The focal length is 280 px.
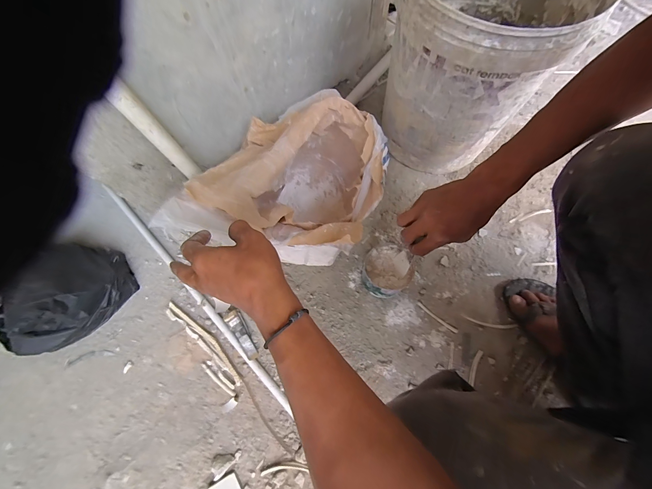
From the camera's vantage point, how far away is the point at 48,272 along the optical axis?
570 mm

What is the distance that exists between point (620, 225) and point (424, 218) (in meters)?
0.192

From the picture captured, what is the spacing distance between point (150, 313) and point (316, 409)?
617mm

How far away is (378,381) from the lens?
0.557m

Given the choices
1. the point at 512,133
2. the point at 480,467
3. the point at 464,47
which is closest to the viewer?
the point at 480,467

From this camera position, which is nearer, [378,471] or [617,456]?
[378,471]

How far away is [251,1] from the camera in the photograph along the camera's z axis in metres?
0.474

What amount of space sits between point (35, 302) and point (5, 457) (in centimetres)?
37.0

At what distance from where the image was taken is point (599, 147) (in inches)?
11.32

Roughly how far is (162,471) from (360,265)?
23.10 inches

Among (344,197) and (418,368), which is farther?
(344,197)

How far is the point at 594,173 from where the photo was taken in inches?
10.89

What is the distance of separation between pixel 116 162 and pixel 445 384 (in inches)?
24.62

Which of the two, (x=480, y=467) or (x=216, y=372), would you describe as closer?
(x=480, y=467)

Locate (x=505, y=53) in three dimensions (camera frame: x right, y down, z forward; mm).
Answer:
(247, -263, 384)

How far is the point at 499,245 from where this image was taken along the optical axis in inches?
25.23

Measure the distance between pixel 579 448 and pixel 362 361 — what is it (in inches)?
14.20

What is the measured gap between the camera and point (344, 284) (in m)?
0.633

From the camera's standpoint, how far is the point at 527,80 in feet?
1.454

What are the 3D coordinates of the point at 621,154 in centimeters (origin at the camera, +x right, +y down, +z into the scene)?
(27.8, -8.5, 26.2)

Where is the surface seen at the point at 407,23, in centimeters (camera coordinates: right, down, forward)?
(12.6, -34.3, 43.3)

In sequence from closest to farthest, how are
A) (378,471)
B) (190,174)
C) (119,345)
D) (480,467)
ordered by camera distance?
(378,471) → (480,467) → (190,174) → (119,345)

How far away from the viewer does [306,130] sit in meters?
0.471
